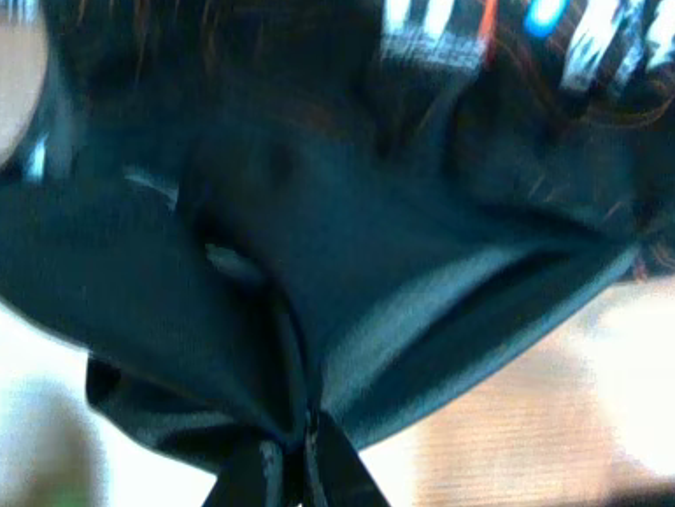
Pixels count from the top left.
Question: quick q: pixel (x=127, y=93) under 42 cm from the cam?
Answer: Yes

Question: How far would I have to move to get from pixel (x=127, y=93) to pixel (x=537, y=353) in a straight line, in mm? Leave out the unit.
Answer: 307

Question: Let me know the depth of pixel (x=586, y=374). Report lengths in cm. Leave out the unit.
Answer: 42.0

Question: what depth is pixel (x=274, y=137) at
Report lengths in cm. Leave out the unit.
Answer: 28.0

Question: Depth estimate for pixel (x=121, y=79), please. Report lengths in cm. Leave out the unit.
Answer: 26.0

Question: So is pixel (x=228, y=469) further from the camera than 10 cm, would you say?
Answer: No

